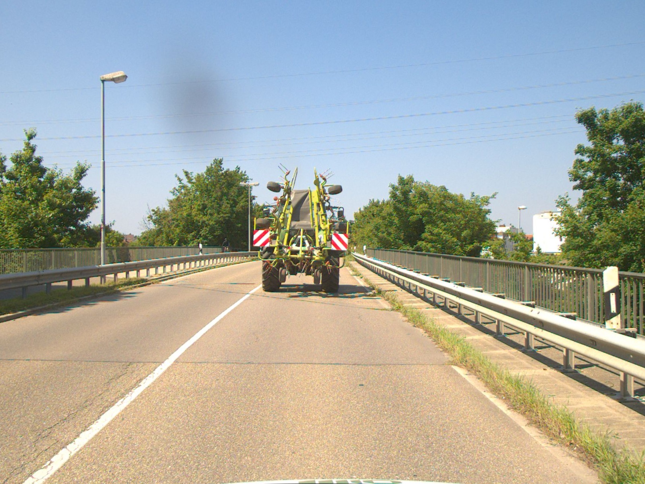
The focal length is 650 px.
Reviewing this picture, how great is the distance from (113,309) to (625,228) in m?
23.9

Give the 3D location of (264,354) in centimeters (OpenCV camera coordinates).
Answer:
(-78, 145, 878)

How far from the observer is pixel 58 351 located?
898 cm

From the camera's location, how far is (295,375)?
24.8 ft

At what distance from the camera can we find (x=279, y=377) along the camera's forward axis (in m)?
7.41

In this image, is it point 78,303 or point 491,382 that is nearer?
point 491,382

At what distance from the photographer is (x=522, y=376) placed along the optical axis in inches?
255

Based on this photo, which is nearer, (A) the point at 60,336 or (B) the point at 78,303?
(A) the point at 60,336

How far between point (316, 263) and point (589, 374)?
422 inches

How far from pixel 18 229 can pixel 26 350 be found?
23.8 m

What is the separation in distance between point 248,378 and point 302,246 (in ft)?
32.3

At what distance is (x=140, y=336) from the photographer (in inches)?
408

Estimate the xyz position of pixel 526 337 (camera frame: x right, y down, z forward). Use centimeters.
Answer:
(299, 134, 960)

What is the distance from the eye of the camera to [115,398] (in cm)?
640

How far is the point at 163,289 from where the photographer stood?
65.5 feet

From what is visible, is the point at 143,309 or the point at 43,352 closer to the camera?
the point at 43,352

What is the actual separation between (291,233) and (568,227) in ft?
62.8

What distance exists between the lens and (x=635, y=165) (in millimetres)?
35023

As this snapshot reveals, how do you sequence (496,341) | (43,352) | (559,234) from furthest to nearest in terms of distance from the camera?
(559,234)
(496,341)
(43,352)

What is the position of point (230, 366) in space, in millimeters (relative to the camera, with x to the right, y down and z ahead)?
(-1147, 1473, 8104)

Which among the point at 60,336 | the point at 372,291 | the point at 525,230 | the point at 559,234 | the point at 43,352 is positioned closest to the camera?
the point at 43,352

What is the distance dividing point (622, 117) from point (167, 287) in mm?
24463

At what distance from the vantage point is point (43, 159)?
34.2 meters
